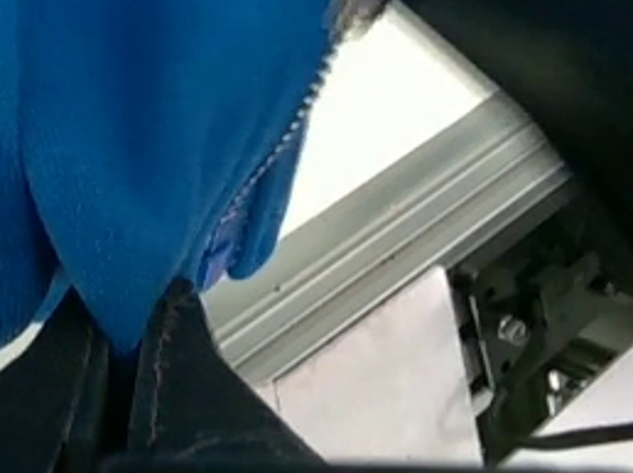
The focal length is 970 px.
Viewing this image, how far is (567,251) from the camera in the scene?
451 mm

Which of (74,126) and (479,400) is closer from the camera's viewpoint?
(74,126)

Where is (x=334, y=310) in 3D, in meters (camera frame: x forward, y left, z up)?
(0.372, -0.006, -0.028)

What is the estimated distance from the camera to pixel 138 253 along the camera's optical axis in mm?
114

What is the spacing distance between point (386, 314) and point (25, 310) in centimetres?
27.6

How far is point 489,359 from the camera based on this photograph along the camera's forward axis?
438 mm

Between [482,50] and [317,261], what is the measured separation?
0.229 m

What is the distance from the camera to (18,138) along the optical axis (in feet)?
0.368

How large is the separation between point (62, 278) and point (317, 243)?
0.795ft

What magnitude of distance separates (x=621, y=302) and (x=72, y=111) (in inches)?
16.57

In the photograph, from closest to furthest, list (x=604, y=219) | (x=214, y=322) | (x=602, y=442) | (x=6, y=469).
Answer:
(x=6, y=469) < (x=604, y=219) < (x=214, y=322) < (x=602, y=442)

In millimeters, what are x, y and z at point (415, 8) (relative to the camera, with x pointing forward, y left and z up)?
(137, -14, 32)

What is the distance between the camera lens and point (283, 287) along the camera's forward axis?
0.354 m

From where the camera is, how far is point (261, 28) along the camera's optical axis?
0.127 m

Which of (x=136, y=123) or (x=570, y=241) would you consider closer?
(x=136, y=123)

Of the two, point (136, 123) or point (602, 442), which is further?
point (602, 442)

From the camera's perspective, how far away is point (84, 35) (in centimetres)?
11.9

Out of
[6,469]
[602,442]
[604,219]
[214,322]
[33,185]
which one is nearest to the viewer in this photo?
[6,469]

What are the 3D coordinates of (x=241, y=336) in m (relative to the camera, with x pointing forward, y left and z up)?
(0.347, 0.028, -0.036)

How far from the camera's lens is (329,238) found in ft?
1.189

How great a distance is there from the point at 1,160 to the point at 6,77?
0.010 metres

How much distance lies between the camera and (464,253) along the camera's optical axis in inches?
16.14

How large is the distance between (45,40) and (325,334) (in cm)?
26.4
